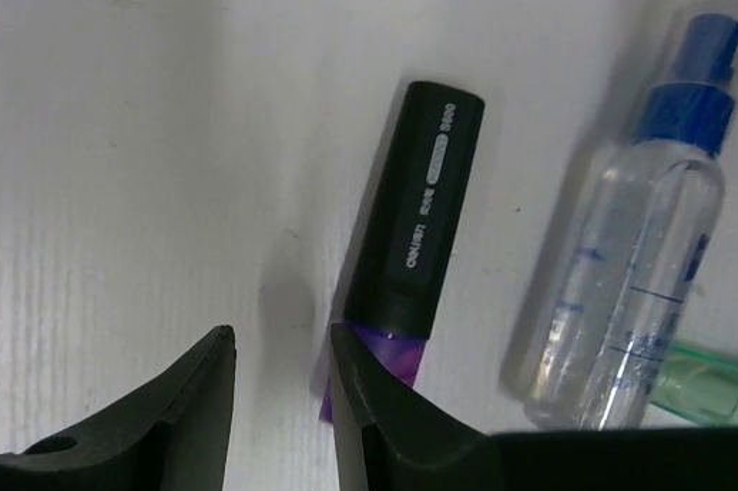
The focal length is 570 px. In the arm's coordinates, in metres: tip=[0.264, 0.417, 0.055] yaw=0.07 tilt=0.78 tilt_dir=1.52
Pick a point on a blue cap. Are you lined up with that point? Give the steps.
Blue cap: at (687, 110)
Going straight down, the gripper lands at: (275, 318)
Error right in the picture ≈ 0.113 m
Error up in the picture ≈ 0.059 m
Picture right, in the arm's axes = (cos(yaw), sin(yaw)) = (cos(0.07), sin(0.07)) = (0.998, 0.070)
Picture up, in the arm's axes = (-sin(yaw), cos(yaw)) = (-0.070, 0.998)
Move = error right × picture right + error up × picture up = 0.113 × (0.998, 0.070) + 0.059 × (-0.070, 0.998) = (0.109, 0.067) m
New position = tip + move = (0.264, 0.417) + (0.109, 0.067) = (0.373, 0.484) m
Distance to move = √(0.109² + 0.067²) = 0.128 m
Lined up (within 0.02 m)? 0.128 ≥ 0.02, so no
